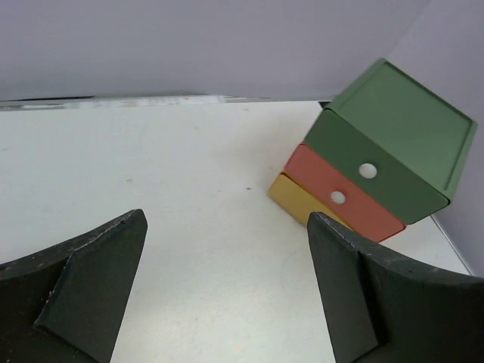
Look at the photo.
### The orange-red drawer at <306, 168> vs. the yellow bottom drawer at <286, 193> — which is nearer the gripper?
The nearer one: the orange-red drawer.

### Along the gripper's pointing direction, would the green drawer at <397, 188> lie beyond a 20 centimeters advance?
No.

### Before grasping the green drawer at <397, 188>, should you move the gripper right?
Yes.

